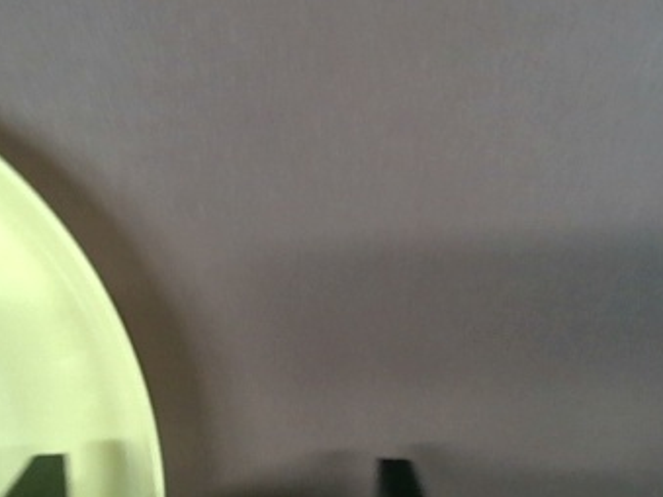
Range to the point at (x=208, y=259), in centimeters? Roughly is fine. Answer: 16
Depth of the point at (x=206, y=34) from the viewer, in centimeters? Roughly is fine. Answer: 16
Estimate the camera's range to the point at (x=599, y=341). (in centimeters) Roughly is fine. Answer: 17
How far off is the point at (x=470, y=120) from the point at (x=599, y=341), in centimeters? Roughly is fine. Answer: 5
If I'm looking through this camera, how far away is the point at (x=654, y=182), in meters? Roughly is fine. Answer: 0.16
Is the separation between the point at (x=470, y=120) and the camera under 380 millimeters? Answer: yes
